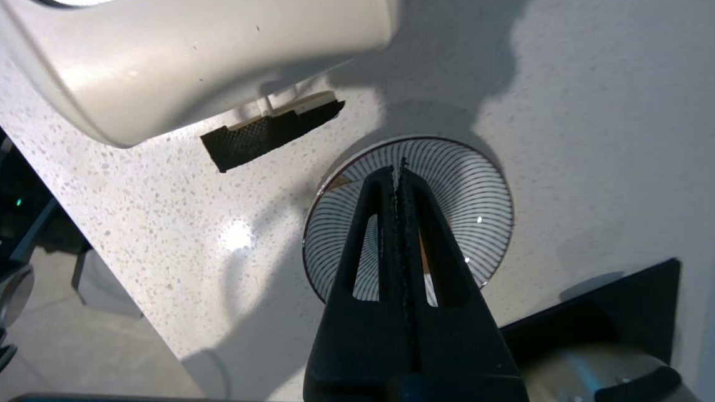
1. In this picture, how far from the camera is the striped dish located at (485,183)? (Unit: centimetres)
32.9 centimetres
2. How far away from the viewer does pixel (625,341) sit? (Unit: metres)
0.472 metres
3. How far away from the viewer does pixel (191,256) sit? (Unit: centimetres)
32.9 centimetres
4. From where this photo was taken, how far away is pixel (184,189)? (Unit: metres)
0.303 metres
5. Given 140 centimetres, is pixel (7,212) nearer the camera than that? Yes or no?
yes
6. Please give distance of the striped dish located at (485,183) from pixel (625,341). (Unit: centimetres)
31.1 centimetres
